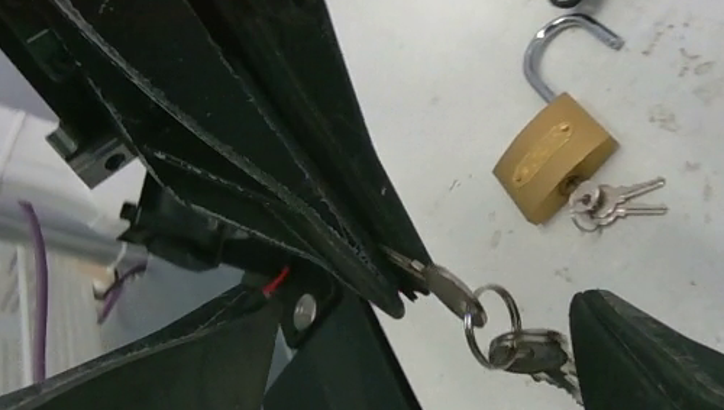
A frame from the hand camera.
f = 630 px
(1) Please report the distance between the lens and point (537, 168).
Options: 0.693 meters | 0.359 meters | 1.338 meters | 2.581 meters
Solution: 0.359 meters
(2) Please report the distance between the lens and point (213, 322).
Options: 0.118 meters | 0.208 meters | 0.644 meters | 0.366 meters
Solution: 0.118 meters
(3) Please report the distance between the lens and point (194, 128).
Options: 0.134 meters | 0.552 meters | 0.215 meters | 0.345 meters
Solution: 0.134 meters
